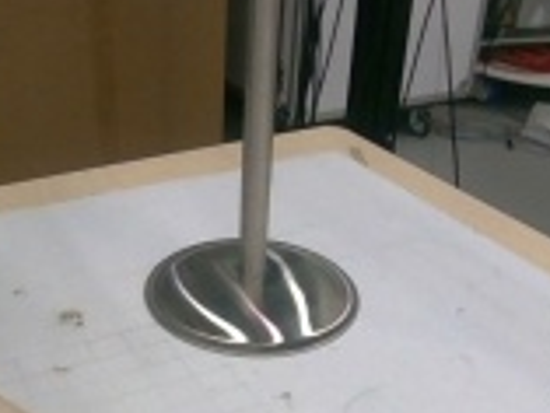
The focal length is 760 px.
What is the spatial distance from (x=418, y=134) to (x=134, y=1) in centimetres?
115.2

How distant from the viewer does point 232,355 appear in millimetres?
475

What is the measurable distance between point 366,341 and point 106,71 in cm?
167.6

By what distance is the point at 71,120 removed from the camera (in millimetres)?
2044

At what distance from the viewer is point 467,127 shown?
2827 millimetres

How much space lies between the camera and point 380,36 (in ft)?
5.128

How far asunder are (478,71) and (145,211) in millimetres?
2489

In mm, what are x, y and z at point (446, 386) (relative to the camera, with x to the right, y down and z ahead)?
(97, 105, 464)

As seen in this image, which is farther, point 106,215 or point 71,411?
point 106,215

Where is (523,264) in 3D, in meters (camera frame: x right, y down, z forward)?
(0.179, 0.043, 0.602)

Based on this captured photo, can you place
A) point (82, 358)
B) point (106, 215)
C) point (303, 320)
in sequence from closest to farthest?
point (82, 358)
point (303, 320)
point (106, 215)

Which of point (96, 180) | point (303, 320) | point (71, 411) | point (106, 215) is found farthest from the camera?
point (96, 180)

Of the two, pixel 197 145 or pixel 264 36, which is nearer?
pixel 264 36

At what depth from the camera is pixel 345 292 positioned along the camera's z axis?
1.758ft

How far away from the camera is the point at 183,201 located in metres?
0.672

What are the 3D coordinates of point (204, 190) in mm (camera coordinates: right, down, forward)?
(-65, -14, 689)

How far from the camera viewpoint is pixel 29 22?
1.888m

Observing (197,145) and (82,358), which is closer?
(82,358)

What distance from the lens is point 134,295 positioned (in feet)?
1.731

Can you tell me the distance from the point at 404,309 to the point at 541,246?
151 millimetres

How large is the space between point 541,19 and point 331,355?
9.819 feet

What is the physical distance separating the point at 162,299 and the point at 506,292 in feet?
0.780

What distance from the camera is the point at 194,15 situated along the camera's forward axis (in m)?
2.066
